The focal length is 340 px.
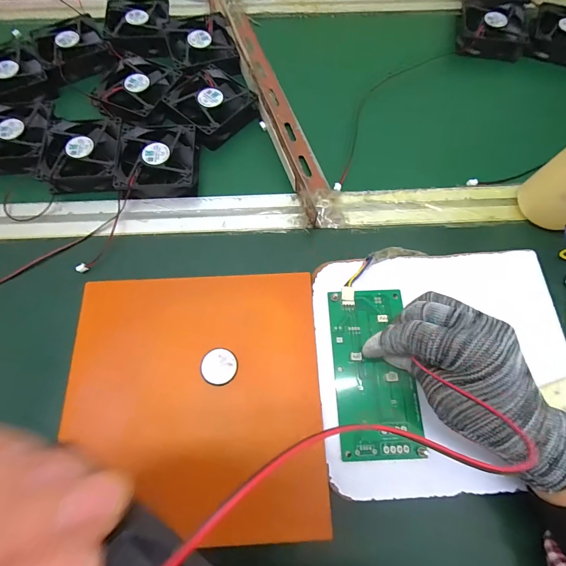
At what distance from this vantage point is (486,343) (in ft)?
0.662

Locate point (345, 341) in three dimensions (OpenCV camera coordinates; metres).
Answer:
(0.053, 0.050, 0.288)

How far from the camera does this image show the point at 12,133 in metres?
0.367

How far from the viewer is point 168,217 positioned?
35.1 centimetres

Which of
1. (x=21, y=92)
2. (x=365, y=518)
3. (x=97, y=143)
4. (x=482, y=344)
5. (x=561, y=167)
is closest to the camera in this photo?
(x=482, y=344)

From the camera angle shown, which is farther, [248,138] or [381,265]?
[248,138]

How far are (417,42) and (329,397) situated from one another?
513mm

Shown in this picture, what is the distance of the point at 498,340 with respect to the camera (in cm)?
20.4

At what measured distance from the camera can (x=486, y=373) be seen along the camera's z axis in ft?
0.664

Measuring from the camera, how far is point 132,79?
0.391 metres

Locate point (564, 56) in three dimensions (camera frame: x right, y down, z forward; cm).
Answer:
(36.0, -28.9, 43.1)

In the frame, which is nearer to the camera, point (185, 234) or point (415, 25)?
point (185, 234)

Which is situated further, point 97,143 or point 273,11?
point 273,11

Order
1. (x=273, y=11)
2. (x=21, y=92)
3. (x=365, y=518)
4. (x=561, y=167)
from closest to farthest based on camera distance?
(x=365, y=518), (x=561, y=167), (x=21, y=92), (x=273, y=11)

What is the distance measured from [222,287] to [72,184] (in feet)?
0.679

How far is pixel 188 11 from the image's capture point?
46.2cm

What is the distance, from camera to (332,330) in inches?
11.45

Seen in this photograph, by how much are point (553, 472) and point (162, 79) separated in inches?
20.14

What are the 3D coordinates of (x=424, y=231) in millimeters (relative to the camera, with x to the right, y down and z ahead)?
(148, -53, 351)

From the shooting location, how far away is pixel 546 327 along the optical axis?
0.953 ft

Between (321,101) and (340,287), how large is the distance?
1.192ft

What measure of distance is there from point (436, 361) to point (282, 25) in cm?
49.2

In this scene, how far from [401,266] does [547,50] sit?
1.261ft
